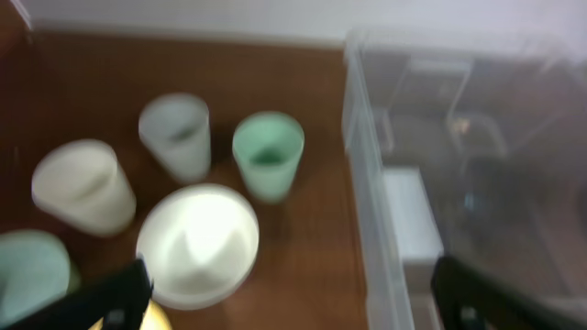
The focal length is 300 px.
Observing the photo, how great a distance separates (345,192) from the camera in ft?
1.30

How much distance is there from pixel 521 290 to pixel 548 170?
194mm

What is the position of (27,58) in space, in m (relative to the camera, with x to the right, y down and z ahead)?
(-0.479, -0.194, 0.530)

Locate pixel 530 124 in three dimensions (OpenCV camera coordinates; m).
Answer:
(0.322, -0.057, 0.401)

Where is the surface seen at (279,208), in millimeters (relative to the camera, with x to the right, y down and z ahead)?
(-19, 54, 377)

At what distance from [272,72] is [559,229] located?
1.577 feet

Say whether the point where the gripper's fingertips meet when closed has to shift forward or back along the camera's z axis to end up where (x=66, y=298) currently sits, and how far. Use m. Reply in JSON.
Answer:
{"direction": "back", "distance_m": 0.029}

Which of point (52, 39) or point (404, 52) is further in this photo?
point (52, 39)

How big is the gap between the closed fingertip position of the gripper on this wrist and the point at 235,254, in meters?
0.26

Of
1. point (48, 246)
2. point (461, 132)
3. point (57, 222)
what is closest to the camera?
point (48, 246)

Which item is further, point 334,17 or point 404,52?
point 334,17

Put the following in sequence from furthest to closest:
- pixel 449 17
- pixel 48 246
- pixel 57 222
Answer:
pixel 449 17
pixel 57 222
pixel 48 246

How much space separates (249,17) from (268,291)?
0.49 m

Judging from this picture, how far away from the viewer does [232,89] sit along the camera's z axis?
50.7 centimetres

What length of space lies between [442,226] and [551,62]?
0.25 meters

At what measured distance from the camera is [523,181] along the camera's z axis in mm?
416

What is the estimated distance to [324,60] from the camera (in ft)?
1.86

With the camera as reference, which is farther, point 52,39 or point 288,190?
point 52,39

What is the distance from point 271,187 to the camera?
0.35 metres

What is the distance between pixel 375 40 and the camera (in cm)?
38.4

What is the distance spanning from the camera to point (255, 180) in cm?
33.4

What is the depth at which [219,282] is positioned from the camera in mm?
318

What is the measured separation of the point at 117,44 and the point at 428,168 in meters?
0.60

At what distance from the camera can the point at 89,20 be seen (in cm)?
58.6

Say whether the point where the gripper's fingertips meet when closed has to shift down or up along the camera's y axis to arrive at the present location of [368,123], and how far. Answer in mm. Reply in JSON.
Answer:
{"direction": "up", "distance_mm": 75}

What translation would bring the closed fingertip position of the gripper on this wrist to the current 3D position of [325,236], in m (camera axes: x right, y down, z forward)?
(0.038, 0.052, 0.262)

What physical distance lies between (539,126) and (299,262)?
35.9cm
